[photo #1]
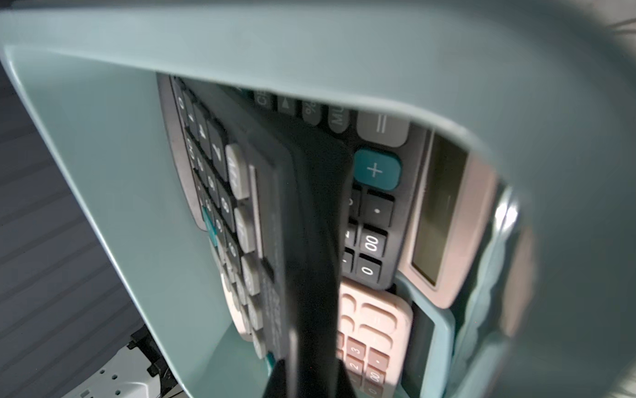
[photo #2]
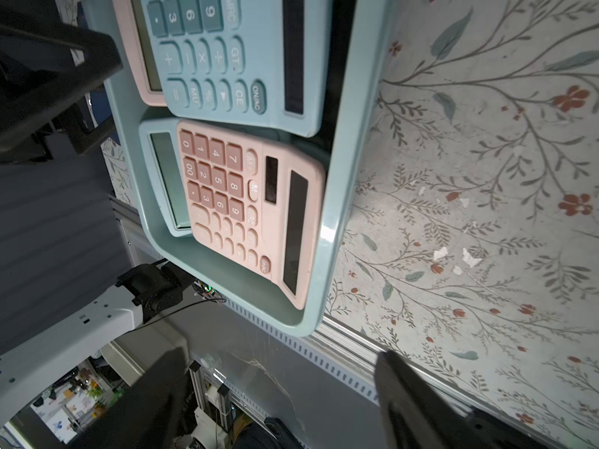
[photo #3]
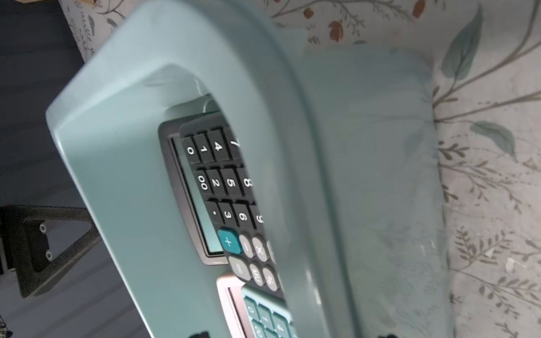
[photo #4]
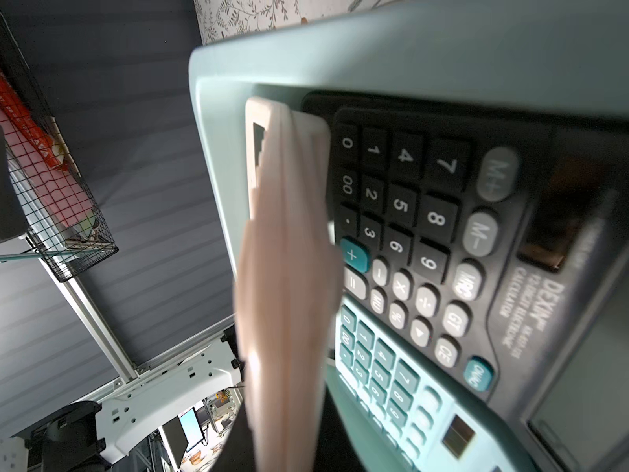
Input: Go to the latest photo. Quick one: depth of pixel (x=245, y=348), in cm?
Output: 6.1 cm.
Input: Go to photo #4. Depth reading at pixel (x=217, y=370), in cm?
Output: 42.2 cm.
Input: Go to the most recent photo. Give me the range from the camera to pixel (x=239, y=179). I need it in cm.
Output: 16.7 cm.
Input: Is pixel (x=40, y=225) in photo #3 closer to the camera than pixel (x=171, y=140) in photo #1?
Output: No.
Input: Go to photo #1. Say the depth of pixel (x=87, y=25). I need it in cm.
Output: 7.2 cm.
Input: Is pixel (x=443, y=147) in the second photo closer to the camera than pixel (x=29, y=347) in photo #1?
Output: Yes.
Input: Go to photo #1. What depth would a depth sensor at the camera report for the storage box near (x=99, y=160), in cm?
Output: 16.6 cm.
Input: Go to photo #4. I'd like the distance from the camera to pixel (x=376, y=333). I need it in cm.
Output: 18.5 cm.
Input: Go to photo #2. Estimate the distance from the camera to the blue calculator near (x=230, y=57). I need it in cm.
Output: 16.0 cm.
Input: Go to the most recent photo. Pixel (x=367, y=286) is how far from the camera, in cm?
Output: 17.3 cm.
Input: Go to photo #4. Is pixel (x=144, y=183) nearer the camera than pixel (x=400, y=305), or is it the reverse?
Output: Pixel (x=400, y=305).
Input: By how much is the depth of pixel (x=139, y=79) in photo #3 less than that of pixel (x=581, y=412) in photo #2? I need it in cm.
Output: 17.7 cm.
